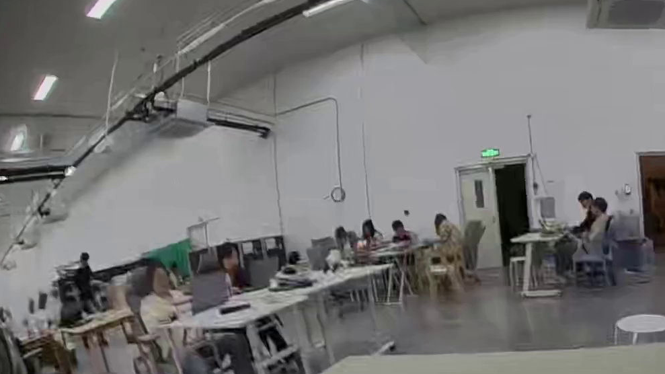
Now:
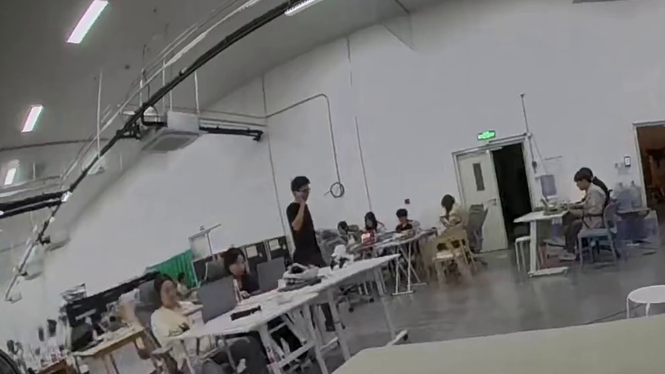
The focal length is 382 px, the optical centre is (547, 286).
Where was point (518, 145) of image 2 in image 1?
[520, 165]
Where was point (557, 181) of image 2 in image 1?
[557, 205]
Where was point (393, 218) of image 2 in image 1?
[390, 229]
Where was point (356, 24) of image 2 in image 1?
[372, 31]
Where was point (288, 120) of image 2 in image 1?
[296, 120]
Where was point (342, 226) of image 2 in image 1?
[340, 231]
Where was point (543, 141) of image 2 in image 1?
[546, 163]
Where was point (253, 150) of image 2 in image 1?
[259, 146]
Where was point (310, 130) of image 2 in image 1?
[317, 133]
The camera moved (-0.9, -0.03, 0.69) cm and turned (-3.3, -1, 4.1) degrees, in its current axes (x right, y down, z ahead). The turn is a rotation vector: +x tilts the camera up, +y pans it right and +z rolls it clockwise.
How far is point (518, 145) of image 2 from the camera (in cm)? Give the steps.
Match in image 1: (520, 165)
Lens distortion: small
Without the rotation = (520, 165) rotated by (3.3, 1, -4.1) degrees = (517, 143)
Parallax in y = 143 - 145 = -2 px, too small to triangulate
Depth by eye ~ 696.2 cm
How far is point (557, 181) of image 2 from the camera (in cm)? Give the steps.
Match in image 1: (557, 205)
Lens distortion: small
Without the rotation = (557, 205) rotated by (3.3, 1, -4.1) degrees = (557, 181)
Parallax in x = 557 - 557 = 0 px, too small to triangulate
Depth by eye ~ 704.3 cm
